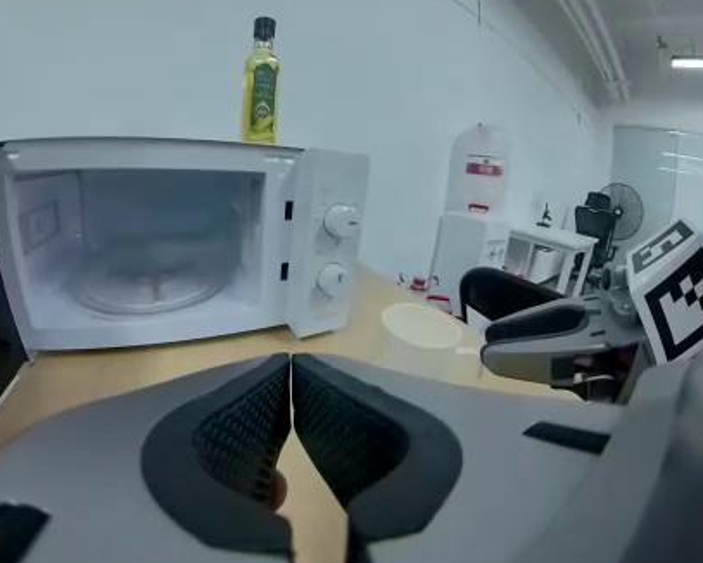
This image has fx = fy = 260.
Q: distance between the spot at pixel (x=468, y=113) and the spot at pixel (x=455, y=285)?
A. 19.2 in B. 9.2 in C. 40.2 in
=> C
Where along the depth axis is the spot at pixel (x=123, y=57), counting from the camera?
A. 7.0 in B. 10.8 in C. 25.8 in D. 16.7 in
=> D
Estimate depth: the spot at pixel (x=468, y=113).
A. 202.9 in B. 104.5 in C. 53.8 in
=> C
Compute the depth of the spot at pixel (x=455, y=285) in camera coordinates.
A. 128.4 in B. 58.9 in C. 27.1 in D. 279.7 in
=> B
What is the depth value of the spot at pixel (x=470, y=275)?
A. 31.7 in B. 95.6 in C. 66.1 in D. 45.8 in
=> A
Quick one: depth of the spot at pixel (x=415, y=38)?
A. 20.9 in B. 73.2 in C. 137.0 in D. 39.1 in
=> D
